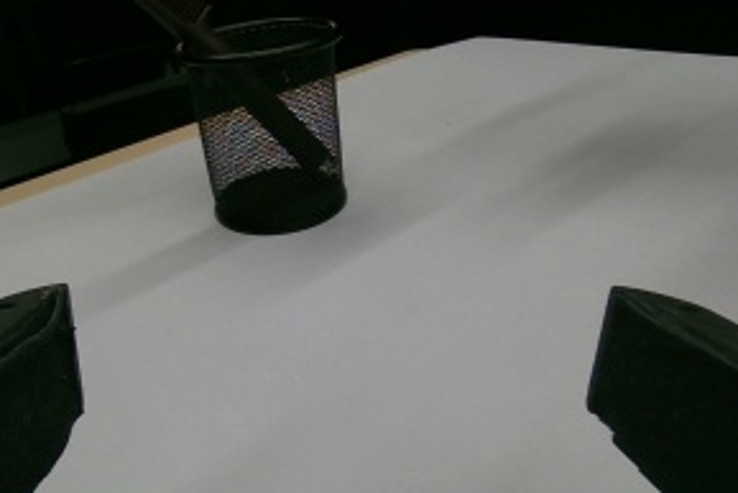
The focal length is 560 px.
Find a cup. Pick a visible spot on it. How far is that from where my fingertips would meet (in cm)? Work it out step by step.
Where the fingertips would meet: at (345, 316), depth ≈ 11.2 cm
Cup: at (264, 85), depth ≈ 28.0 cm
Forward = object depth − fingertip depth = 28.0 − 11.2 = 16.8 cm
Right of the fingertips ≈ -2.6 cm
Down from the fingertips ≈ -11.4 cm
Total distance = √(forward² + right² + down²) = √(16.8² + (-2.6)² + (-11.4)²) = 20.5 cm
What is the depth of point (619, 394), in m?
0.088
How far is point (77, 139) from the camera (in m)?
1.141
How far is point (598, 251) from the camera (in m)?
0.275
